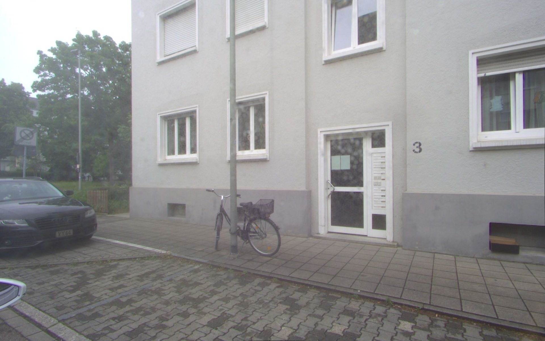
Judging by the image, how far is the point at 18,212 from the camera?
5097mm

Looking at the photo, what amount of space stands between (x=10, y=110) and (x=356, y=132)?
141ft

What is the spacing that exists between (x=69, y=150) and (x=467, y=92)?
4302 centimetres

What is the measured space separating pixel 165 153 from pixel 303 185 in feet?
16.6

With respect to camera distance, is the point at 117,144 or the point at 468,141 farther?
the point at 117,144

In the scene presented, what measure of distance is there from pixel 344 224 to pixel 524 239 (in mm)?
2955

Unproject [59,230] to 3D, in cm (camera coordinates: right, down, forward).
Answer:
(-403, 100, 527)

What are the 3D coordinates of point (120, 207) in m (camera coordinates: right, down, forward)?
(-6.22, 1.24, 11.41)

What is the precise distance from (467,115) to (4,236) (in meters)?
8.19

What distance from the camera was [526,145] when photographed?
4262 millimetres

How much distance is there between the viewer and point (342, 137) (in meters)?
6.18

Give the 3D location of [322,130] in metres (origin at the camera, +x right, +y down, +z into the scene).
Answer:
(1.10, -0.96, 6.19)

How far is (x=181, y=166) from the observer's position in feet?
27.7

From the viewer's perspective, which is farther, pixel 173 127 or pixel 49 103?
pixel 49 103

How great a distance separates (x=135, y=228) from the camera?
24.7 ft

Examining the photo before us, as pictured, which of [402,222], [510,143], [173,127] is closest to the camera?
[510,143]

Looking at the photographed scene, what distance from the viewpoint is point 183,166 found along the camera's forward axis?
8382mm

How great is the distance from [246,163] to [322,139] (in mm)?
2061

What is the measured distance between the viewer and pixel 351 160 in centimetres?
606

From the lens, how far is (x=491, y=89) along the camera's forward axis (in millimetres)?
4913

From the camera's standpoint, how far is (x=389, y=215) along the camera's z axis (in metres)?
5.44

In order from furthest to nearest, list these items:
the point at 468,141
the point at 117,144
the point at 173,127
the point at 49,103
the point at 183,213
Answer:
1. the point at 117,144
2. the point at 49,103
3. the point at 173,127
4. the point at 183,213
5. the point at 468,141
